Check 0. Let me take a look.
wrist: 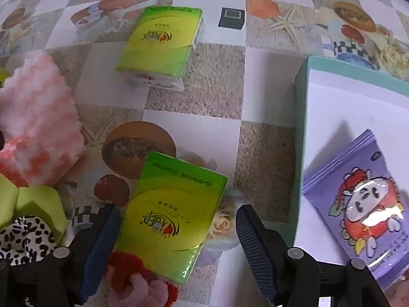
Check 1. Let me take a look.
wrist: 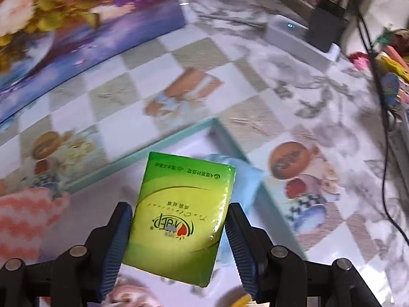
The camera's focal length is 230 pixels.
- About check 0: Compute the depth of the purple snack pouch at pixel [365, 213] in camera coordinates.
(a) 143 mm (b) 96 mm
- (b) 96 mm
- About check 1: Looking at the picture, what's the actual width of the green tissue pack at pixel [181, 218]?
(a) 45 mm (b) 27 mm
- (a) 45 mm
